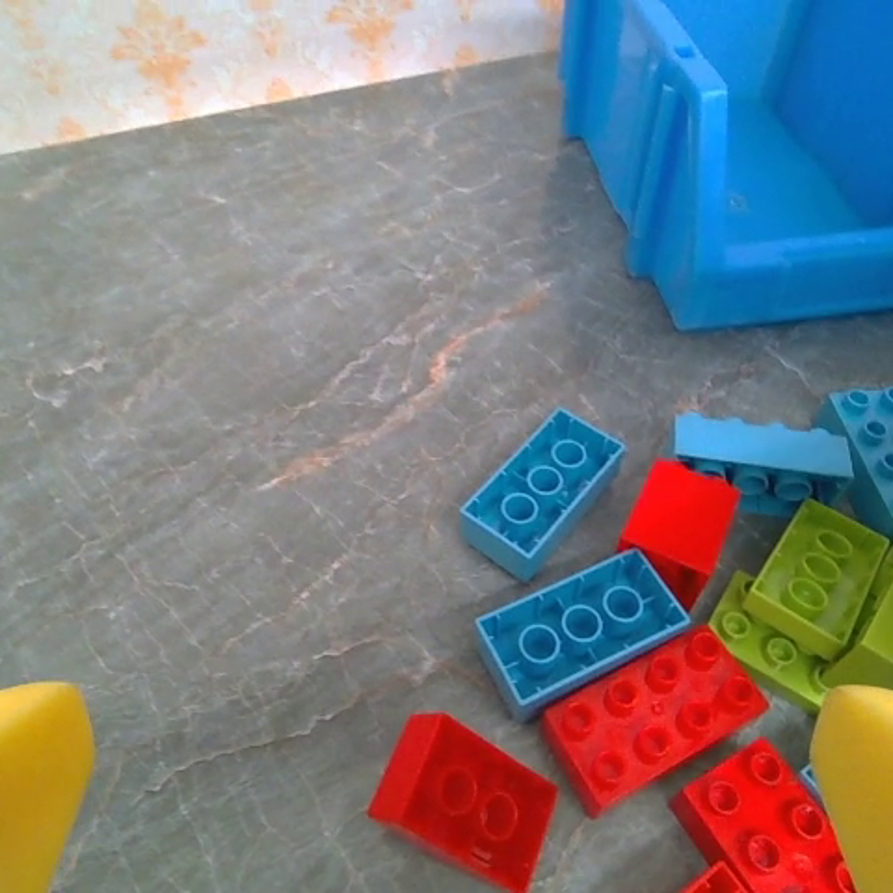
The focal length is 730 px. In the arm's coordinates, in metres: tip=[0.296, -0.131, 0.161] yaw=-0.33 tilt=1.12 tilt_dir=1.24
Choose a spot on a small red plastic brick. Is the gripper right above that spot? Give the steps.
Small red plastic brick: at (453, 791)
Where the gripper would land: (450, 891)
Gap right in the picture ≈ 0.001 m
Gap up in the picture ≈ 0.022 m
Picture right, in the arm's axes = (cos(yaw), sin(yaw)) = (cos(-0.33), sin(-0.33)) = (0.946, -0.324)
Picture up, in the arm's axes = (-sin(yaw), cos(yaw)) = (0.324, 0.946)
Move = gap right × picture right + gap up × picture up = 0.001 × (0.946, -0.324) + 0.022 × (0.324, 0.946) = (0.008, 0.020) m
Goal = tip + move = (0.296, -0.131) + (0.008, 0.020) = (0.304, -0.111) m
Distance to move = √(0.008² + 0.020²) = 0.022 m
Lined up (within 0.02 m)? 0.022 ≥ 0.02, so no
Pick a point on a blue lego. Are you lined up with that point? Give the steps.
Blue lego: at (568, 633)
Where the gripper would land: (450, 891)
Gap right in the picture ≈ 0.039 m
Gap up in the picture ≈ 0.069 m
Picture right, in the arm's axes = (cos(yaw), sin(yaw)) = (cos(-0.33), sin(-0.33)) = (0.946, -0.324)
Picture up, in the arm's axes = (-sin(yaw), cos(yaw)) = (0.324, 0.946)
Move = gap right × picture right + gap up × picture up = 0.039 × (0.946, -0.324) + 0.069 × (0.324, 0.946) = (0.059, 0.053) m
Goal = tip + move = (0.296, -0.131) + (0.059, 0.053) = (0.355, -0.078) m
Distance to move = √(0.059² + 0.053²) = 0.079 m
Lined up (within 0.02 m)? 0.079 ≥ 0.02, so no
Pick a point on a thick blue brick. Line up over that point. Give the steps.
Thick blue brick: at (778, 466)
Where the gripper would land: (450, 891)
Gap right in the picture ≈ 0.119 m
Gap up in the picture ≈ 0.130 m
Picture right, in the arm's axes = (cos(yaw), sin(yaw)) = (cos(-0.33), sin(-0.33)) = (0.946, -0.324)
Picture up, in the arm's axes = (-sin(yaw), cos(yaw)) = (0.324, 0.946)
Move = gap right × picture right + gap up × picture up = 0.119 × (0.946, -0.324) + 0.130 × (0.324, 0.946) = (0.155, 0.084) m
Goal = tip + move = (0.296, -0.131) + (0.155, 0.084) = (0.451, -0.047) m
Distance to move = √(0.155² + 0.084²) = 0.176 m
Lined up to begin with (within 0.02 m)? 0.176 ≥ 0.02, so no
